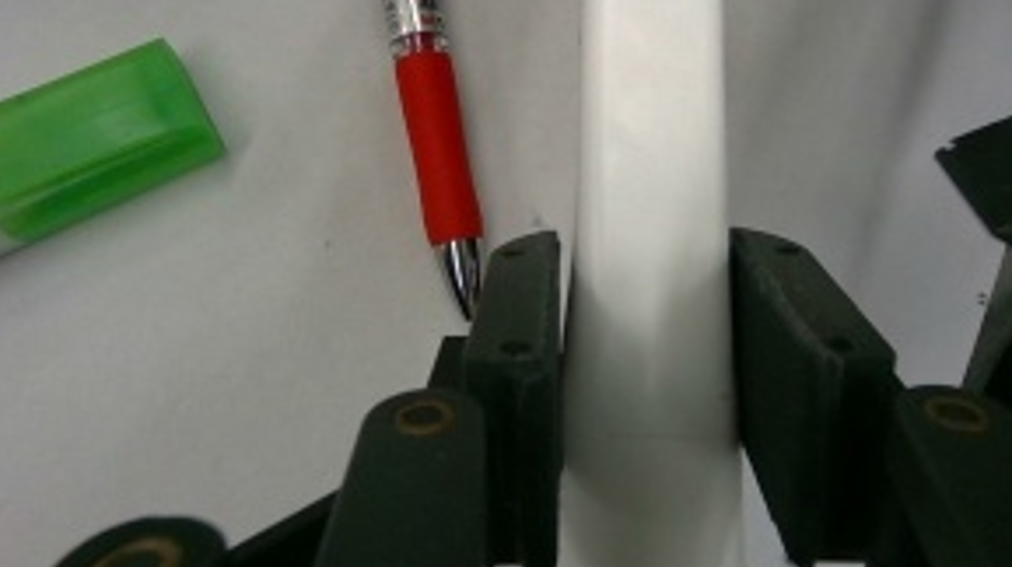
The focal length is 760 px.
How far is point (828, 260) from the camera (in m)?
0.176
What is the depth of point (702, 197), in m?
0.085
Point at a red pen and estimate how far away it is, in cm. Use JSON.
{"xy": [453, 229], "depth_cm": 15.1}
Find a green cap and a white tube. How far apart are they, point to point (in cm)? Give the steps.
Green cap: pixel (78, 145), depth ≈ 13.6 cm
White tube: pixel (649, 484), depth ≈ 7.8 cm
Gap across the image ≈ 10.7 cm
Depth gap = 13.6 - 7.8 = 5.8 cm
Distance = √(gap across the image² + depth gap²) = √(10.7² + 5.8²) = 12.2 cm
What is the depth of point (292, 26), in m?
0.159
